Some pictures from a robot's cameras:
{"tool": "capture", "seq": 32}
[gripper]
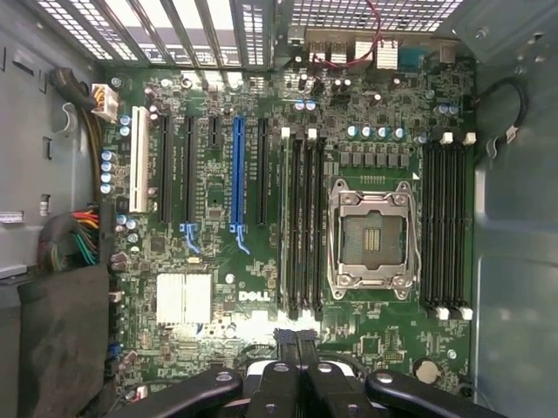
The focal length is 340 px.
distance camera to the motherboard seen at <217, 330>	29.3 cm
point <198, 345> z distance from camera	29.3 cm
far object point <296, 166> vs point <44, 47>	point <296, 166>
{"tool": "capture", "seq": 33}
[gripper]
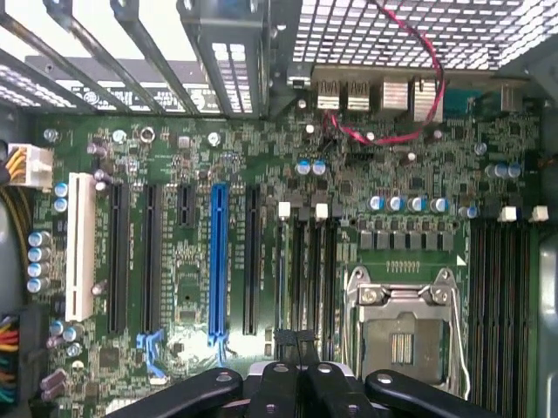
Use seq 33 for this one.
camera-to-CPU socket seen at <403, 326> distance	21.6 cm
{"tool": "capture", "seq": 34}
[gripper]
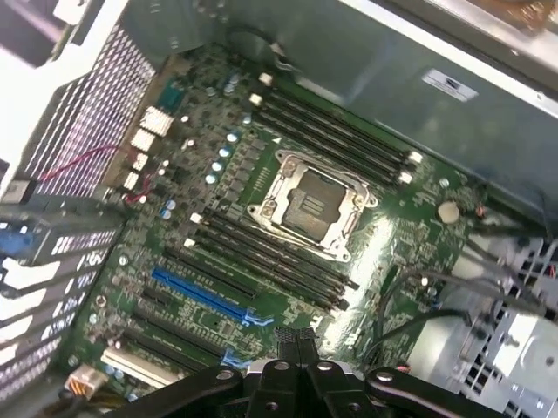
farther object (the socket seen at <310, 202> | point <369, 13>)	the socket seen at <310, 202>
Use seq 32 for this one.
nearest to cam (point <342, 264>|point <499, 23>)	point <499, 23>
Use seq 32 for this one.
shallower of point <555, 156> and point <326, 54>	point <555, 156>
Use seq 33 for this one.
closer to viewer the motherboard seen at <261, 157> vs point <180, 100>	point <180, 100>
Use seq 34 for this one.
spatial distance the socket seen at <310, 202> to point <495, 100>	16.0 cm
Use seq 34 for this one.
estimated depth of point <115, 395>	30.6 cm
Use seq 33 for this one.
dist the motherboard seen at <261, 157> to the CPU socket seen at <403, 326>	14.0 cm
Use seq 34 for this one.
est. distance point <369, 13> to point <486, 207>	25.2 cm
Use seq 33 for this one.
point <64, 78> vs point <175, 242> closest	point <64, 78>
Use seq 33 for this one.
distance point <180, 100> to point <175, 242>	8.5 cm
